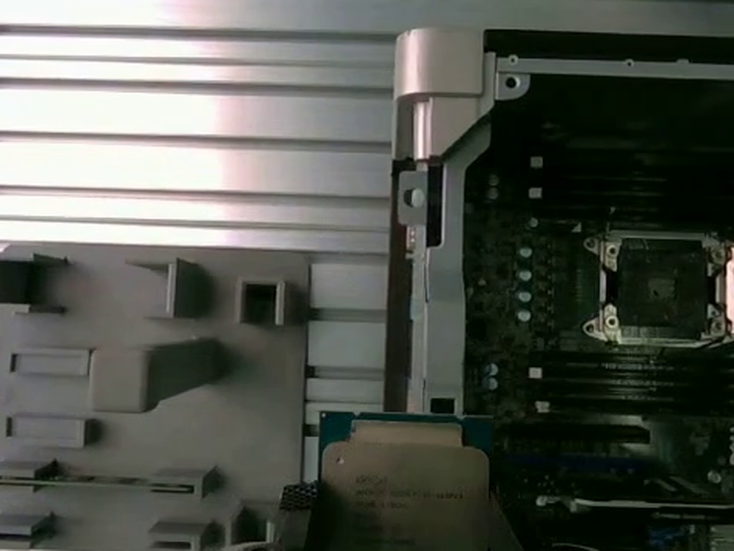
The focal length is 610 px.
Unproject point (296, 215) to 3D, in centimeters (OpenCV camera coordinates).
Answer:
(-4.9, -4.2, 43.2)

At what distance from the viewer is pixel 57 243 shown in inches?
17.07

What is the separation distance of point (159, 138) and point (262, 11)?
119mm

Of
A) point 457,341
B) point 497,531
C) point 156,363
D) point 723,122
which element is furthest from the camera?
point 723,122

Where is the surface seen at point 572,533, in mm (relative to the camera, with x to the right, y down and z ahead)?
(133, 166, 393)

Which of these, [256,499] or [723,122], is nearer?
[723,122]

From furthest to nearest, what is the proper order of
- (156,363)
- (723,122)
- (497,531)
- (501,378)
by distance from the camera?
(501,378) → (723,122) → (156,363) → (497,531)

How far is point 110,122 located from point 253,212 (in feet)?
0.409

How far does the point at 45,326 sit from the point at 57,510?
0.411ft

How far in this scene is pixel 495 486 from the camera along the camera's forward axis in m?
0.151

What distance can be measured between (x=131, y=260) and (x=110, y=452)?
136 millimetres

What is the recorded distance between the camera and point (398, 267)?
0.408 m

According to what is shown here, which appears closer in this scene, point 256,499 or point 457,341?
point 457,341

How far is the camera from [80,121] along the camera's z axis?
440 millimetres

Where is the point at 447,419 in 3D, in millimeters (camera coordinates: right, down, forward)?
(21, 38, 163)

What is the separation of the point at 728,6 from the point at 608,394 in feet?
0.959

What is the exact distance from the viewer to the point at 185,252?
0.429 m

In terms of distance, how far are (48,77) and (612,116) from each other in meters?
0.389

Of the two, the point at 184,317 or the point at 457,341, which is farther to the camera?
the point at 184,317

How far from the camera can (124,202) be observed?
0.435 m

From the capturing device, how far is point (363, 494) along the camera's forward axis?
0.503 ft

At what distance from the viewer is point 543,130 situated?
37.4cm

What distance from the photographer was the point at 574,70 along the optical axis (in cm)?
26.0
